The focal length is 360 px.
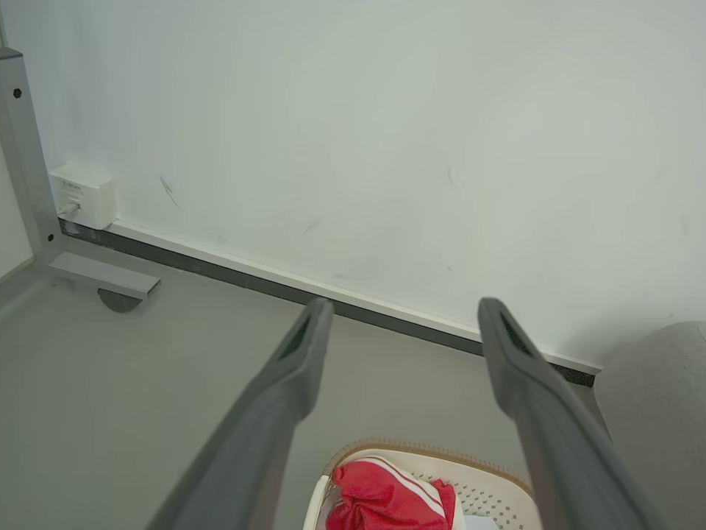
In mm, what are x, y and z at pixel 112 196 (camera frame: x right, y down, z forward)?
(-443, -126, 716)

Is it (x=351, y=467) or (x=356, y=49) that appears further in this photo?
(x=356, y=49)

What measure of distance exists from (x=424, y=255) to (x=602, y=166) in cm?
33.2

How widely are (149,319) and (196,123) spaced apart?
13.72 inches

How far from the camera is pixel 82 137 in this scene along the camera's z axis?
0.664 m

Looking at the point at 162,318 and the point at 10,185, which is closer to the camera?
the point at 10,185

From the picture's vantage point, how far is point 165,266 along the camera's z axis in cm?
77.9

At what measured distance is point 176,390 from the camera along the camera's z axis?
0.579m

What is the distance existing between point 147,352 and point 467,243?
0.580m

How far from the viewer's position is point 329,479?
380 millimetres

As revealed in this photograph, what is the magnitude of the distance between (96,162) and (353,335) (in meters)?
0.567

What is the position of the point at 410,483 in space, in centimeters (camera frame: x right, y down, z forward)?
(6.7, 25.7, 40.3)

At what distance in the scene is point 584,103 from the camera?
1.626 ft

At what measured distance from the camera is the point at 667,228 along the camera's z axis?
1.863ft

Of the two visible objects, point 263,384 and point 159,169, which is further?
point 159,169

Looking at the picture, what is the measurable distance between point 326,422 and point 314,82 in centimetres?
53.4

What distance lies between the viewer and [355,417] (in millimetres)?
608

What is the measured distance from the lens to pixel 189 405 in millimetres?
563

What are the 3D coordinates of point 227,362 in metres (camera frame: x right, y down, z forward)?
(-0.214, 0.169, 0.640)

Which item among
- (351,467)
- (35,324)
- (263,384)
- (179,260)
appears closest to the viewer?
(263,384)

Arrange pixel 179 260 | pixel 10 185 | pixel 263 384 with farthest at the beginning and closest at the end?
pixel 179 260, pixel 10 185, pixel 263 384

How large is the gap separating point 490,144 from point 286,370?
56.6cm

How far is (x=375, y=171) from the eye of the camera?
611 mm
